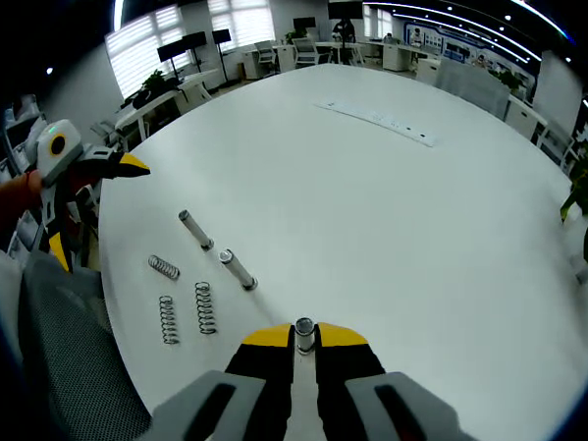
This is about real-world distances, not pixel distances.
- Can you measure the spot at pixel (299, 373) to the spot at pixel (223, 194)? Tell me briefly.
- Straight line: 24.8 centimeters.
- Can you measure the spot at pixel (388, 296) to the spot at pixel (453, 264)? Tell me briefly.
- Straight line: 8.9 centimeters.
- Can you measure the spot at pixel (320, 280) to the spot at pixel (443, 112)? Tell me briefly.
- Straight line: 59.5 centimeters.
